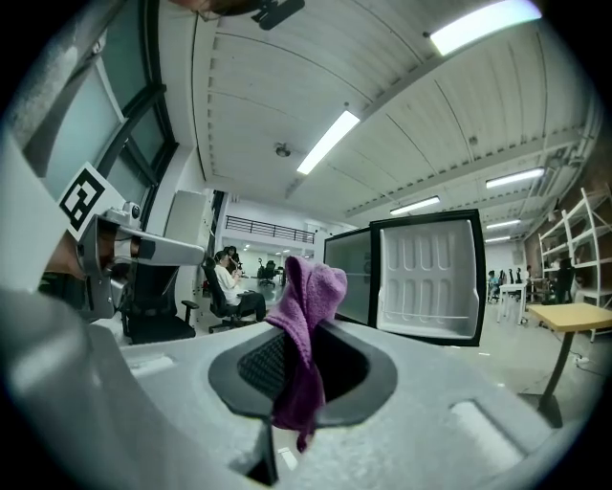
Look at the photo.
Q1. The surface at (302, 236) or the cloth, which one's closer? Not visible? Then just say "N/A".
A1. The cloth

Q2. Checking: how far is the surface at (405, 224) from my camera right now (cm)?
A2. 47 cm

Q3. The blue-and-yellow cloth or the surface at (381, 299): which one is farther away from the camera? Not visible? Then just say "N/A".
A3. N/A

